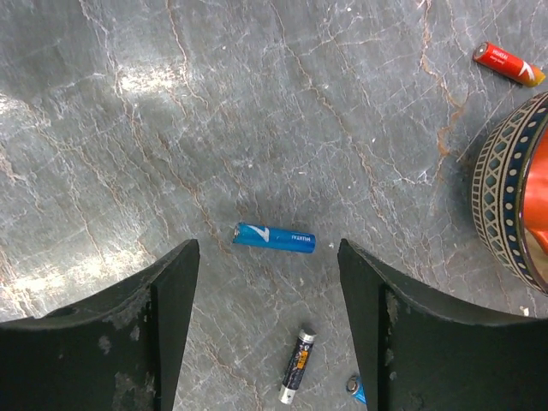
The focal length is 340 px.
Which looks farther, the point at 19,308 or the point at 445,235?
the point at 445,235

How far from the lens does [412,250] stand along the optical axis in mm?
200

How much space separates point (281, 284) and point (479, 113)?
0.15 metres

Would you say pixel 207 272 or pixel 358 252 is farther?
pixel 207 272

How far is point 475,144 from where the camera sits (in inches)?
7.89

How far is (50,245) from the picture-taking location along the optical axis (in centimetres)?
15.6

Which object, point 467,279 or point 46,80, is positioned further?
point 467,279

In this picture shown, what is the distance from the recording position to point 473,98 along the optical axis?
0.20 meters

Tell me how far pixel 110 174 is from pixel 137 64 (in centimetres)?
5.2

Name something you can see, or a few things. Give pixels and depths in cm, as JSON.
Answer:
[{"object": "grey stone-look table", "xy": [171, 103], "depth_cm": 15.9}, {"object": "small blue cylindrical battery", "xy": [274, 239], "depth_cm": 16.9}]

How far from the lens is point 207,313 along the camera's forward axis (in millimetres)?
177

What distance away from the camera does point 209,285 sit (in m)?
0.17

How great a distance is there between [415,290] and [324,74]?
0.12 metres

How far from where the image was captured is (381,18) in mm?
177

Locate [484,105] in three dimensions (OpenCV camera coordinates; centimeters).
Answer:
(12.7, -6.0, 19.8)

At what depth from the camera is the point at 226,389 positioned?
0.608 feet

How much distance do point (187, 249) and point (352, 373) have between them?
0.450 ft

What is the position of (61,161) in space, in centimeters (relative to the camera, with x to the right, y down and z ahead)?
(-9.7, -2.0, 15.2)
